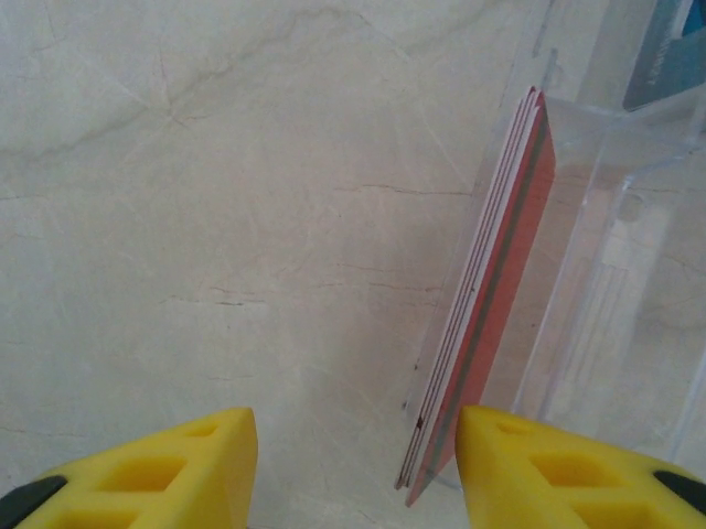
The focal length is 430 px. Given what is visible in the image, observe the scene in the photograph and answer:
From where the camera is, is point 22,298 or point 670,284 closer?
point 670,284

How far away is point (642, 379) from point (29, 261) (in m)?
0.218

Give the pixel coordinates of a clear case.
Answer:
(618, 276)

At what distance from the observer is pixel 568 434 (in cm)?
7.4

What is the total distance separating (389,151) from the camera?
0.141 meters

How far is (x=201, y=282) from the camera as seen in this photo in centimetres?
15.3

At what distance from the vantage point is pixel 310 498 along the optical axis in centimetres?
14.9

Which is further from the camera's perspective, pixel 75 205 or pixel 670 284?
pixel 75 205

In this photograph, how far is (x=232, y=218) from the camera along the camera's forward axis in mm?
151

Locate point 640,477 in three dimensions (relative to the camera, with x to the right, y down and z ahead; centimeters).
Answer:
(4.2, 3.0, 6.1)

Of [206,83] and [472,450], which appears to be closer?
[472,450]

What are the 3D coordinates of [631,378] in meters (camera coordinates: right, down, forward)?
(0.087, 0.034, 0.131)

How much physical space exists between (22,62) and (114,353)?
0.378 feet

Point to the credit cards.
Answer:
(482, 299)

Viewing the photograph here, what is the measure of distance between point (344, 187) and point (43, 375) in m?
0.136

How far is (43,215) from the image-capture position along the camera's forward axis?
6.42 inches

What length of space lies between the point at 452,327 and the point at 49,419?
6.51 inches

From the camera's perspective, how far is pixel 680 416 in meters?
0.129

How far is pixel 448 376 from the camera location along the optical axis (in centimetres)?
8.2
